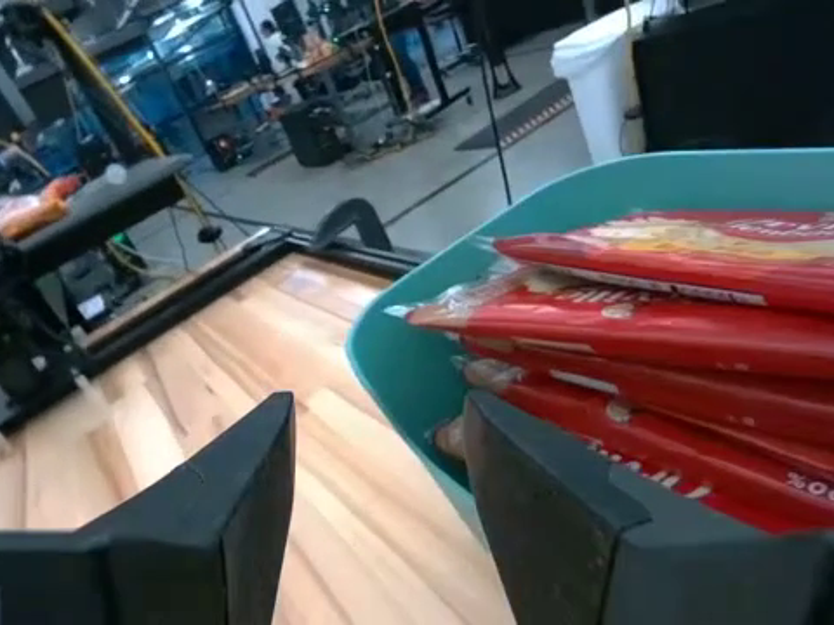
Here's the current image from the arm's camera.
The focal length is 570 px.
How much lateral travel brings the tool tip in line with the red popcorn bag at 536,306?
6.3 cm to the right.

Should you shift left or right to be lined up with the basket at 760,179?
Right.

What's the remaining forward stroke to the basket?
14.0 cm.

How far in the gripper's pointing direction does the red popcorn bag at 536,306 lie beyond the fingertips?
10.1 cm.

